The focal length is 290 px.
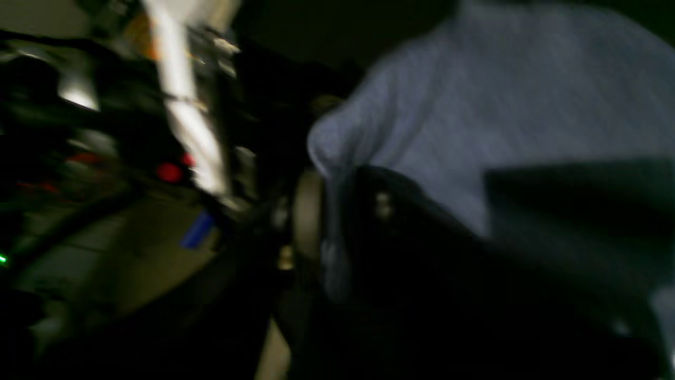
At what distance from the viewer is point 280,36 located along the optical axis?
0.331 meters

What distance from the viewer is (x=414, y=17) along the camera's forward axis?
0.234m

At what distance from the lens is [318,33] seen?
295mm

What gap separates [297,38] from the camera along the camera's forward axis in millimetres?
313

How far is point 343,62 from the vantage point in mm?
264

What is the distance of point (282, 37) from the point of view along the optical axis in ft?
1.079
